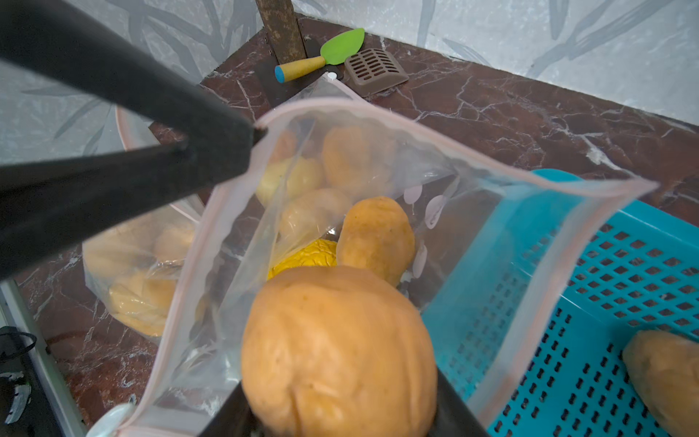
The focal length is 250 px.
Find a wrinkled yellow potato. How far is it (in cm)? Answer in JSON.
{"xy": [338, 365], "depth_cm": 5.4}
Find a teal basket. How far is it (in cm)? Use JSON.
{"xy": [632, 288], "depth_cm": 20.9}
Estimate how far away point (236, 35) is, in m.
0.593
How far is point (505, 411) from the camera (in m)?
0.226
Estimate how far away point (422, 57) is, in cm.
44.8
